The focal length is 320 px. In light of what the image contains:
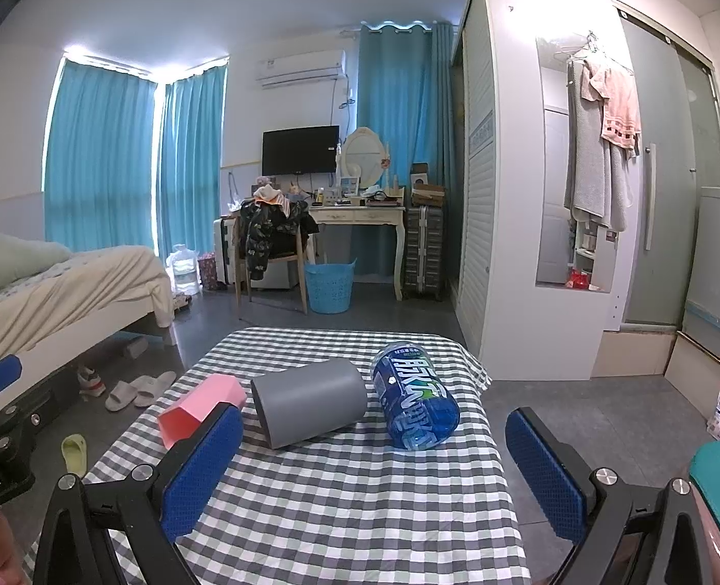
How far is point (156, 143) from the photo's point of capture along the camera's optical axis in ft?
9.611

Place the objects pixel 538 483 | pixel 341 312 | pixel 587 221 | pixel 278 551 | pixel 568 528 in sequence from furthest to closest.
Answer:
pixel 341 312 → pixel 587 221 → pixel 278 551 → pixel 538 483 → pixel 568 528

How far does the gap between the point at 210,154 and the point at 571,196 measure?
3365 millimetres

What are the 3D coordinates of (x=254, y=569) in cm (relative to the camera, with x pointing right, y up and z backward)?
(-7.7, -18.7, -14.5)

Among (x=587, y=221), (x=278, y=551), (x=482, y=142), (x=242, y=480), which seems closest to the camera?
(x=278, y=551)

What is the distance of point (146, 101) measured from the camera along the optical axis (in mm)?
2590

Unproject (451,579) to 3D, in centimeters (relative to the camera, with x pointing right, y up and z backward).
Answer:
(5.7, -18.7, -13.7)

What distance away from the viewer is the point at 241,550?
15.9 centimetres

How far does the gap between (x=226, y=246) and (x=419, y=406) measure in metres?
2.765

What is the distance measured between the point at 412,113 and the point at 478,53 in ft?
4.233

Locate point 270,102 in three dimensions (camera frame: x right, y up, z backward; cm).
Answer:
(-89.2, 187.5, -262.2)

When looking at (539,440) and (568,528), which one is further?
(539,440)

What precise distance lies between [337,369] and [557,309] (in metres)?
1.191

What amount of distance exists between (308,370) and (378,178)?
8.259ft

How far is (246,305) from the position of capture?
7.604 feet

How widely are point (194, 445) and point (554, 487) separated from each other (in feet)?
0.333

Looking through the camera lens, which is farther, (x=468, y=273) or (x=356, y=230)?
(x=356, y=230)

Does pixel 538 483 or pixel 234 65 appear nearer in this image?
pixel 538 483

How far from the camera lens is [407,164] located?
2575 millimetres

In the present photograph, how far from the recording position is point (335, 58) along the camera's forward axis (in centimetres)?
235.5

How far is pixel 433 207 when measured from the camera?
7.396ft

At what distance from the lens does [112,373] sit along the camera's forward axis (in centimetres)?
125.4

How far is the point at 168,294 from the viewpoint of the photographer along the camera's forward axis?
1.519 metres
